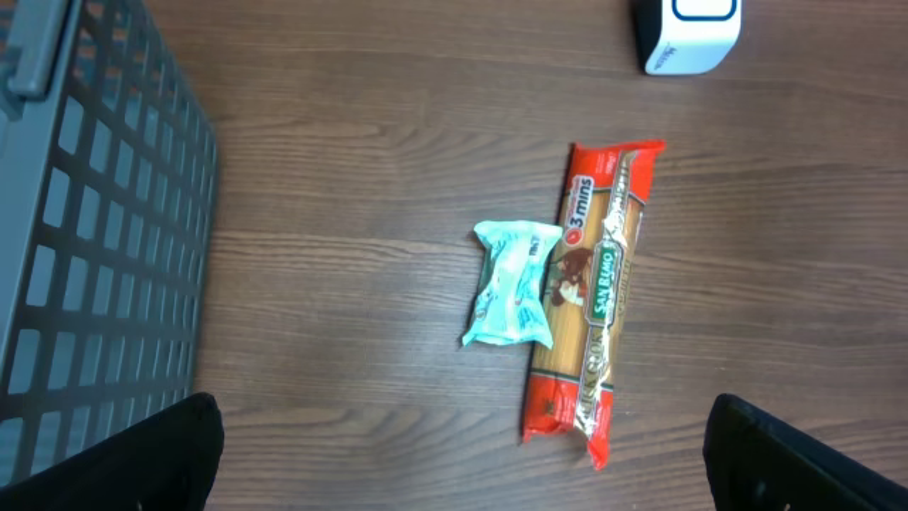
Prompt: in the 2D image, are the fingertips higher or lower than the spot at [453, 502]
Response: Higher

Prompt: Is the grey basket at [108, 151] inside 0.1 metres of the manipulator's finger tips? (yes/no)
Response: No

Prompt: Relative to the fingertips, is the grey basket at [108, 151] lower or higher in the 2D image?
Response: Higher

